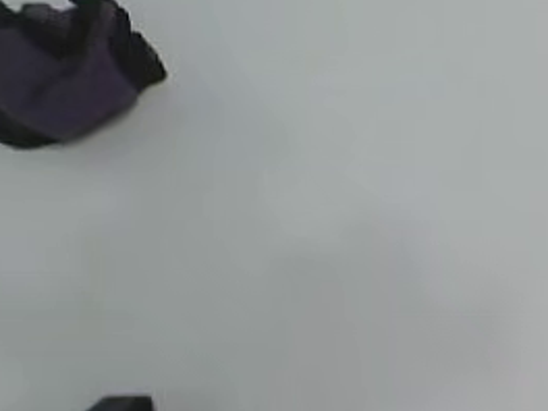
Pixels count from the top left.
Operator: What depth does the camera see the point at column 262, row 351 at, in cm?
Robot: 40.0 cm.
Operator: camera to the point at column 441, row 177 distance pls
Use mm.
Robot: 437 mm.
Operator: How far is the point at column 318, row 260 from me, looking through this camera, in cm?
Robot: 42.1 cm.
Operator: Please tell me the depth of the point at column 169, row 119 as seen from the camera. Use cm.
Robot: 48.4 cm.
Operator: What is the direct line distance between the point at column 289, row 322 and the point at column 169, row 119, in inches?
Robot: 4.9 in.
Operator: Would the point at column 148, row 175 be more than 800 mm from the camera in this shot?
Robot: No.
